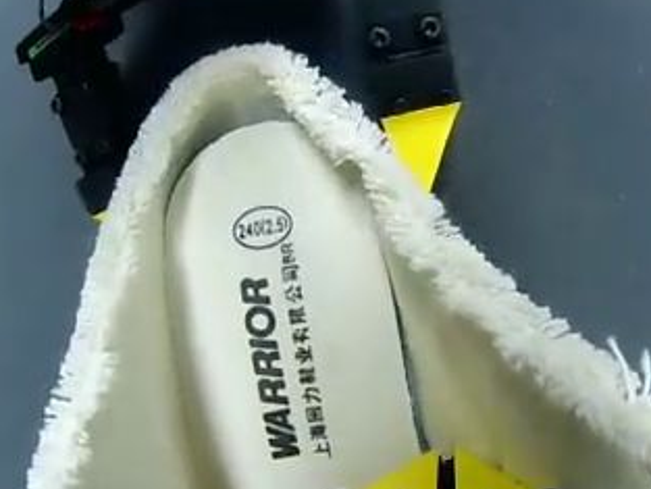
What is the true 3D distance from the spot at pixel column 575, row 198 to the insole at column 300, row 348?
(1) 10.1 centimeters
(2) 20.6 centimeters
1
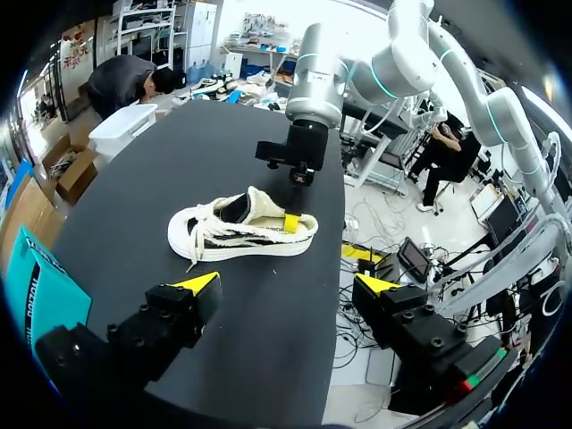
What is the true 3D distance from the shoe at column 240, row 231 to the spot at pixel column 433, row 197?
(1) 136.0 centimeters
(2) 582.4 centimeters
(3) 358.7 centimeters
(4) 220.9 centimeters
4
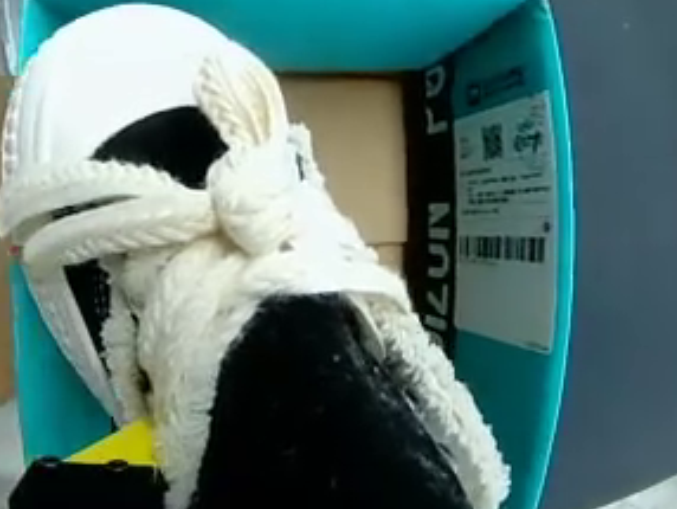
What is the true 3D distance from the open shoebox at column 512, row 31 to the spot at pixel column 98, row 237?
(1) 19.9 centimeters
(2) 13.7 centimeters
1
